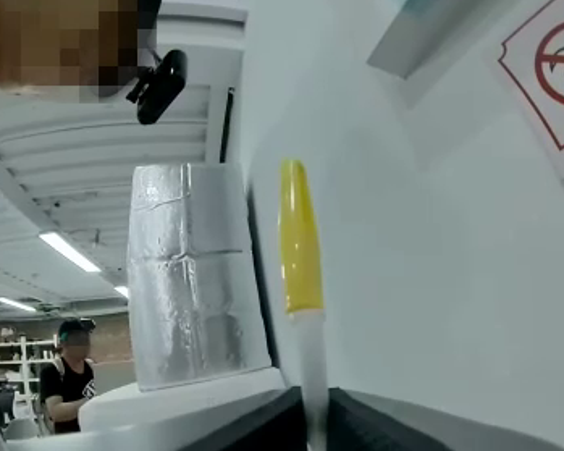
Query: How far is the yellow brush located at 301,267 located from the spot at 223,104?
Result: ~163.4cm.
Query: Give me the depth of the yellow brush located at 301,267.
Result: ~9.8cm.
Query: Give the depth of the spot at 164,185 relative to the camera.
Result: ~76.2cm.
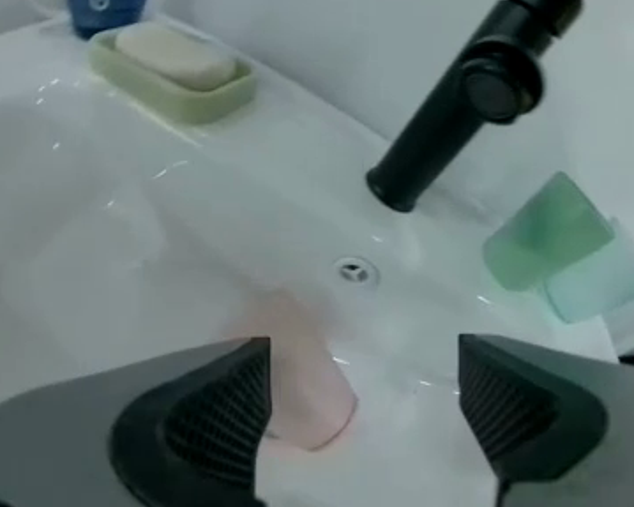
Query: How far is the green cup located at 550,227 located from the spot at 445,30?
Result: ~20.0cm.
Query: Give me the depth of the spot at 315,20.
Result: ~21.0cm.
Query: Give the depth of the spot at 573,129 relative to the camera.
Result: ~16.5cm.
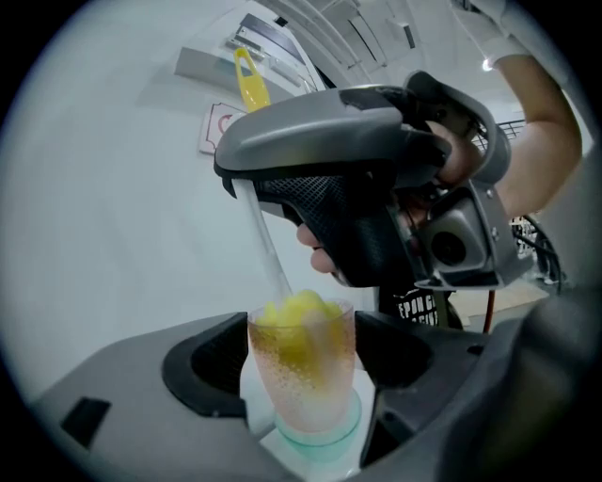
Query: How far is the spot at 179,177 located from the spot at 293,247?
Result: ~17.6cm.
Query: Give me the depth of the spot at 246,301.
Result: ~14.8cm.
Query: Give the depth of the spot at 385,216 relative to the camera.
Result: ~9.9cm.
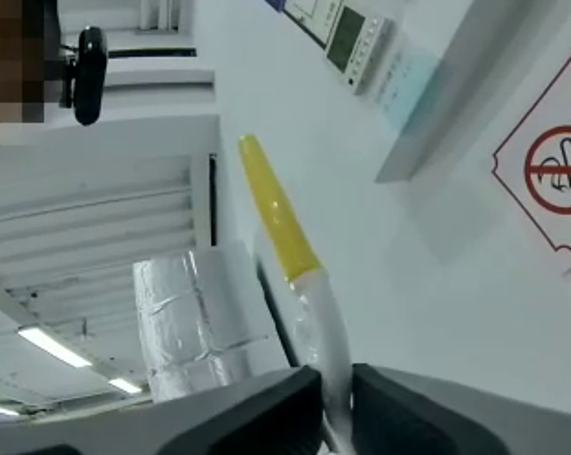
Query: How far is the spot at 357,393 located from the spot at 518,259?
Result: ~20.0cm.
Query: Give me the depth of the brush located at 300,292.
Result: ~9.8cm.
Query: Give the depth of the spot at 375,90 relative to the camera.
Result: ~25.9cm.
